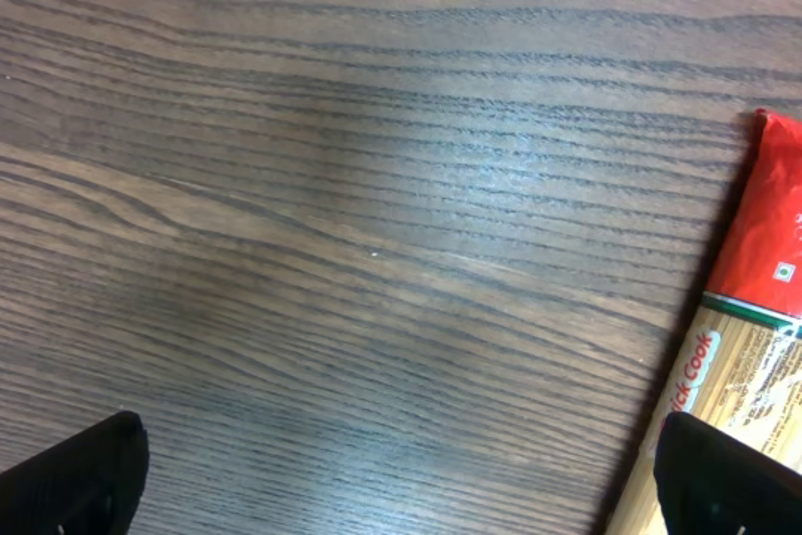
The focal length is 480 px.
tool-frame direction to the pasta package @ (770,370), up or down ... Down.
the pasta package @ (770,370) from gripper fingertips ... 14.7 centimeters.
